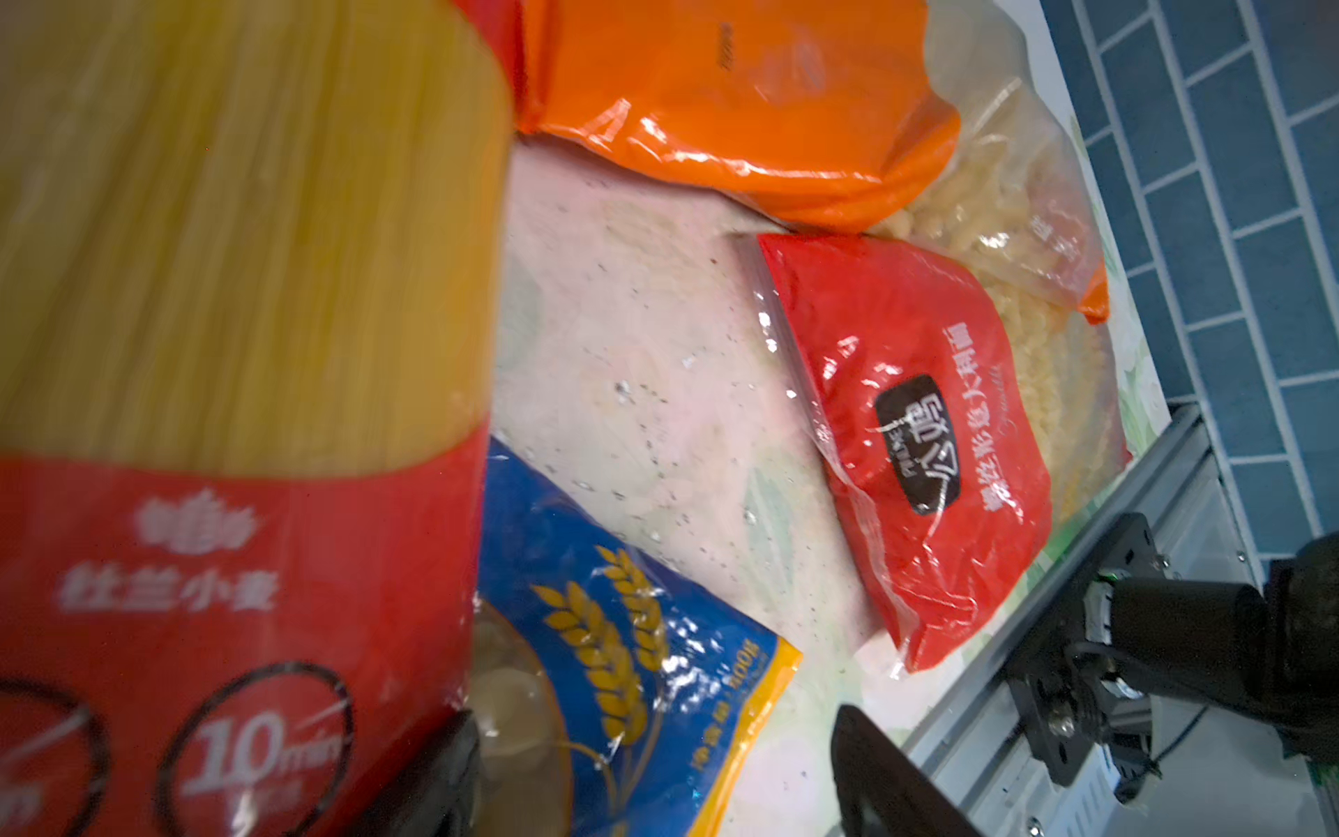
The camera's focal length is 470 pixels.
Imagine the robot picked up the red spaghetti pack and placed it at the blue shell-pasta bag at (630, 681). Would it have moved the object closer to the camera or farther from the camera? Format: JSON
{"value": "closer"}
is the red spaghetti pack less than 5.9 inches across
Format: JSON
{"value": true}
quick one: in the image, would the blue shell-pasta bag at (630, 681) go down or up to get to the red spaghetti pack? Format: JSON
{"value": "up"}
For the blue shell-pasta bag at (630, 681), the stationary target, which direction must the red spaghetti pack be moved horizontally in the image? Format: JSON
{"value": "left"}
